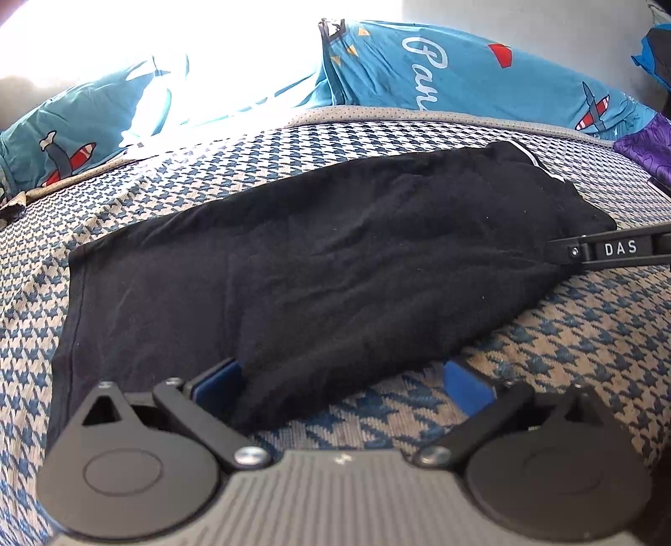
depth diff the surface at [130, 367] - the surface at [306, 482]: 9 centimeters
depth diff the surface at [79, 249] - the surface at [380, 472]: 14 centimeters
depth diff the surface at [503, 179] - the surface at [323, 313]: 10 centimeters
the surface at [344, 400] depth value: 14 centimeters
distance between the surface at [344, 400] and the surface at [130, 367]: 12 centimeters
